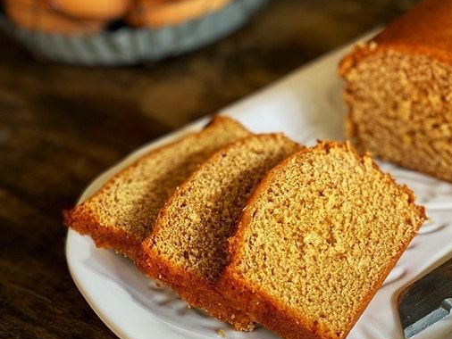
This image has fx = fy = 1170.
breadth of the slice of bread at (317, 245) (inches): 3.1
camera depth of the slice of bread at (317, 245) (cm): 46.9
